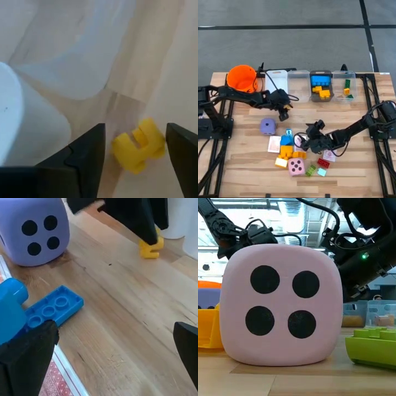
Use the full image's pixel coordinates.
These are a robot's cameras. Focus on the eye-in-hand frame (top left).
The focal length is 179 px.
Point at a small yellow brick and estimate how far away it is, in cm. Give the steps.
Position in the image: (137, 148)
Opposite edges: (117, 161), (160, 132)
Size in pixels = sqrt((160 - 117)^2 + (161 - 132)^2) = 52 px
Physical size ≈ 3.7 cm
Distance = focal length * physical size / size in pixels = 179 * 3.7 / 52 = 12.7 cm
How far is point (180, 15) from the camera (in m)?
0.162
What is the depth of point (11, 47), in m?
0.162
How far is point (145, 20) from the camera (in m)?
0.163
